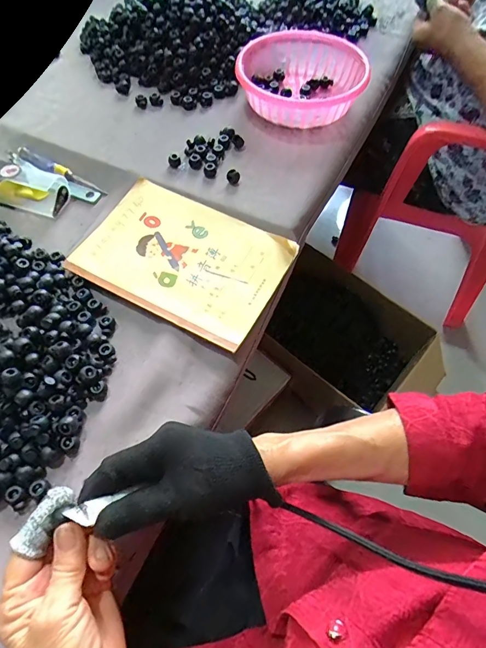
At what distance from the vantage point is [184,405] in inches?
13.98

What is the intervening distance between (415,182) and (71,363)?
640 millimetres

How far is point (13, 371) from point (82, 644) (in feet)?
0.681

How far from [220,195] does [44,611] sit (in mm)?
404

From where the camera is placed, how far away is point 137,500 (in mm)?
261

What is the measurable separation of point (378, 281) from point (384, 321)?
0.623 feet

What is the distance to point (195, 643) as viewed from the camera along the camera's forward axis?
348 millimetres

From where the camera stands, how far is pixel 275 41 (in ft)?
1.866

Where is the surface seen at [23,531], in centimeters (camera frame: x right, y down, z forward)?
(-14.2, 13.5, 26.0)

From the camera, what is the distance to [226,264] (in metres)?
0.426

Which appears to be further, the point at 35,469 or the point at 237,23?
the point at 237,23

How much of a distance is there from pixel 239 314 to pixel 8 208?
32.2 centimetres

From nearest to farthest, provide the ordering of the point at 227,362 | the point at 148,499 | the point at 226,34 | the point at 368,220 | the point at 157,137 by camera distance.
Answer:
the point at 148,499
the point at 227,362
the point at 157,137
the point at 226,34
the point at 368,220

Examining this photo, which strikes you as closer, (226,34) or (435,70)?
(226,34)

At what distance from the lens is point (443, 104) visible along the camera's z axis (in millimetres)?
632

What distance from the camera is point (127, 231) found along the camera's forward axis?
447mm

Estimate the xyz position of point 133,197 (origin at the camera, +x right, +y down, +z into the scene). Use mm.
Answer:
(-127, -147, 466)

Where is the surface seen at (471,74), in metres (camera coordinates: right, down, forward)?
(0.370, -0.405, 0.650)

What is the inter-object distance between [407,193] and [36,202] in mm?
606

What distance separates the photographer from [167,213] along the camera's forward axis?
459mm

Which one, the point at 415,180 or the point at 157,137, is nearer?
the point at 157,137

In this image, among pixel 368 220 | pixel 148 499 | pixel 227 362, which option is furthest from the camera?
pixel 368 220

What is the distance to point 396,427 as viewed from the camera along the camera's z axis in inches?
12.43
